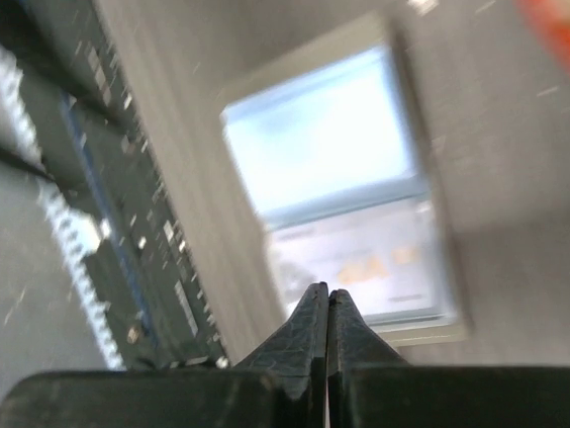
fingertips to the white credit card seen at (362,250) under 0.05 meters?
no

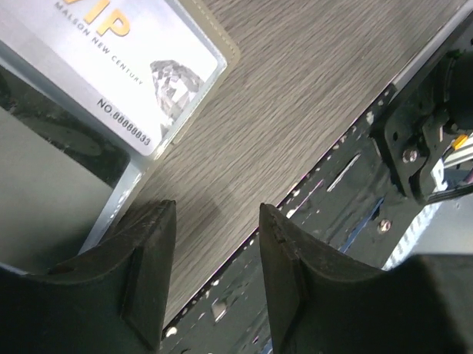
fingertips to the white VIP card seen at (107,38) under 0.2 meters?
yes

